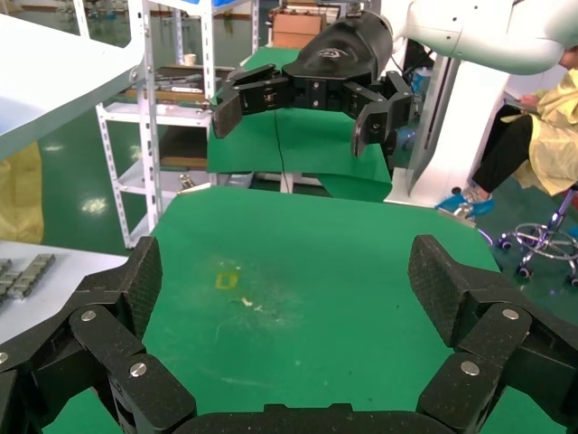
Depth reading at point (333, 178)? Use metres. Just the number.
1.41
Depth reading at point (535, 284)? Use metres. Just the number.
1.93
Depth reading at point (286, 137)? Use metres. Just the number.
1.31
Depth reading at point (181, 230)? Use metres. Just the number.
0.67
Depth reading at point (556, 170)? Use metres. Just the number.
1.62
